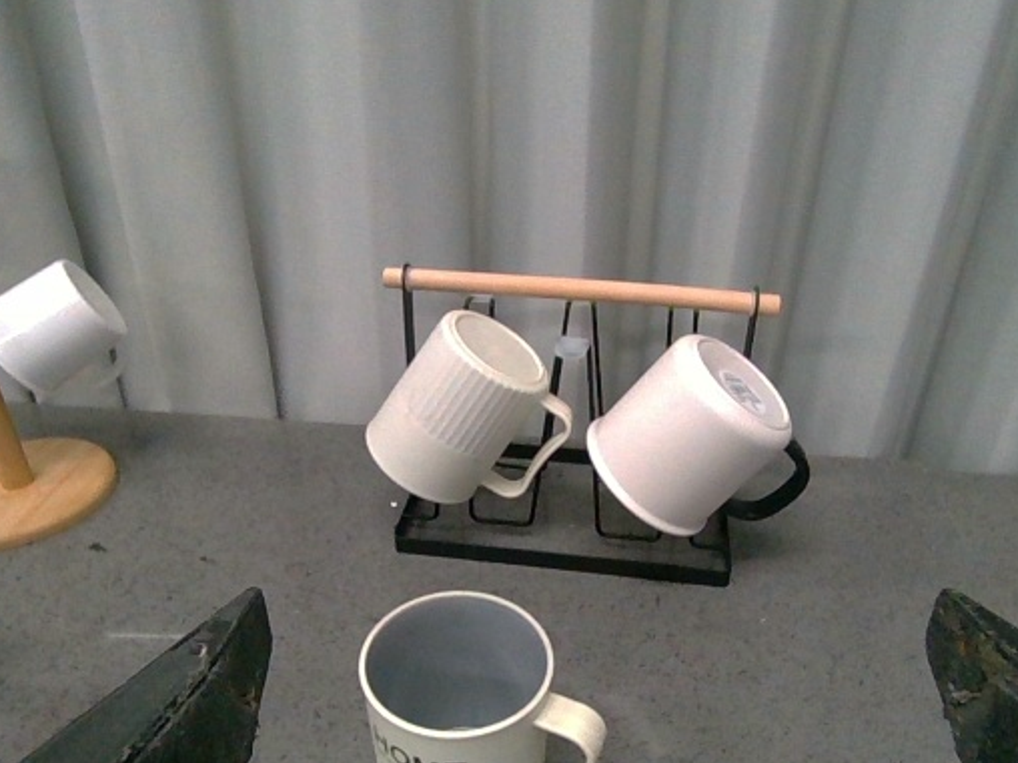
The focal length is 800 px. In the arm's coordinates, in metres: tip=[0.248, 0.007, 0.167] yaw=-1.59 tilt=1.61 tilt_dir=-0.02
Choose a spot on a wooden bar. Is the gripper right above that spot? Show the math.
Wooden bar: pixel (457, 281)
Where the gripper would land: below the picture
Offset right in the picture ≈ -0.049 m
Offset up in the picture ≈ 0.418 m
Picture right, in the arm's axes = (cos(yaw), sin(yaw)) = (cos(-1.59), sin(-1.59)) = (-0.019, -1.000)
Picture up, in the arm's axes = (-sin(yaw), cos(yaw)) = (1.000, -0.019)
Move = offset right × picture right + offset up × picture up = -0.049 × (-0.019, -1.000) + 0.418 × (1.000, -0.019) = (0.419, 0.041) m
Goal = tip + move = (0.248, 0.007) + (0.419, 0.041) = (0.667, 0.048) m
Distance to move = √(0.419² + 0.041²) = 0.421 m
Lined up (within 0.02 m)? 0.421 ≥ 0.02, so no
